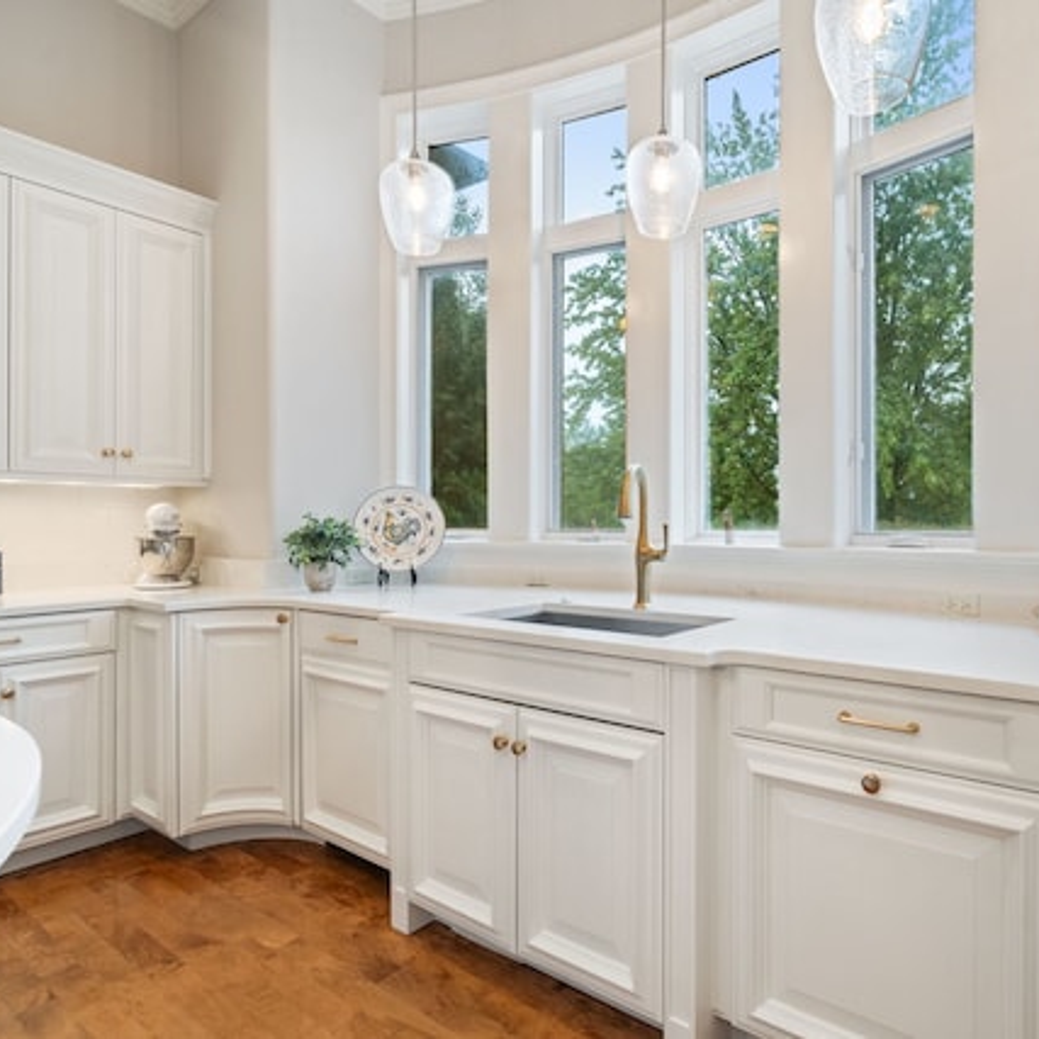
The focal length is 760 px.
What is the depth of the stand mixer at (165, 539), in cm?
286.9
